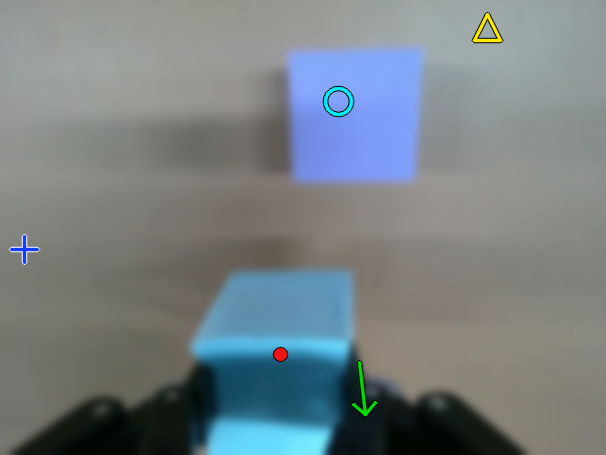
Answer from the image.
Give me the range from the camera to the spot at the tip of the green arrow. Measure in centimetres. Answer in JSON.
{"estimate_cm": 10.4}
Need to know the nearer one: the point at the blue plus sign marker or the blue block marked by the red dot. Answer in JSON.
{"estimate": "blue block marked by the red dot"}
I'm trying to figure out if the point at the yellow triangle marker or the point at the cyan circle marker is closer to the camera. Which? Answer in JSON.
{"estimate": "point at the cyan circle marker"}
